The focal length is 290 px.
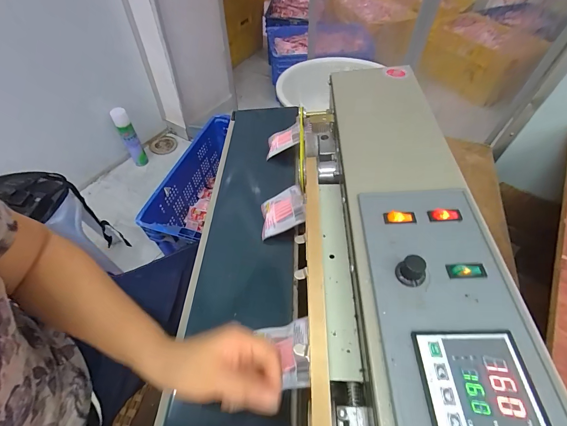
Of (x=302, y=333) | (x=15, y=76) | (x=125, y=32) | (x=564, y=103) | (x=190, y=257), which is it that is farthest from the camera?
(x=15, y=76)

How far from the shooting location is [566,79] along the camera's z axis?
0.663 m

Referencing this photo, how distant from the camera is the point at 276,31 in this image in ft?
6.164

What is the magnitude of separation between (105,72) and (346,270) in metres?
1.594

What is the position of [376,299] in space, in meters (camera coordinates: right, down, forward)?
(0.080, 0.074, 0.251)

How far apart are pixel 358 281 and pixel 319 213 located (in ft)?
0.369

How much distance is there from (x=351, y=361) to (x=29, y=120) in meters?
1.976

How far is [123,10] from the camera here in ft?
3.825

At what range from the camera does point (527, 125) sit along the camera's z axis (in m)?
0.758

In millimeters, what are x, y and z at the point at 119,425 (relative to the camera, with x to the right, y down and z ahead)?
(-246, 319, 440)

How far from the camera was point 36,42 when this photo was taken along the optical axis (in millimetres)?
1327

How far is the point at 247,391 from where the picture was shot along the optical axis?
0.255 meters

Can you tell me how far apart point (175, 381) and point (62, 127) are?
1801mm

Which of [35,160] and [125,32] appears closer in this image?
[125,32]

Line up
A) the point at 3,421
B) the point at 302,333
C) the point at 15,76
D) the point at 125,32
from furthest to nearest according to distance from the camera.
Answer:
the point at 15,76
the point at 125,32
the point at 302,333
the point at 3,421

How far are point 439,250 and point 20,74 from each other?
76.77 inches

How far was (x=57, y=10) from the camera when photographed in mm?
1232

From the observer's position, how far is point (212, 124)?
4.008 ft

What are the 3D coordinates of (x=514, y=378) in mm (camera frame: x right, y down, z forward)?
(160, 114, 203)

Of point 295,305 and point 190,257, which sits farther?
point 190,257

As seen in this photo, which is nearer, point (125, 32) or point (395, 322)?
point (395, 322)

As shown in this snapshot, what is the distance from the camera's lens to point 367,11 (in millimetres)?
2357
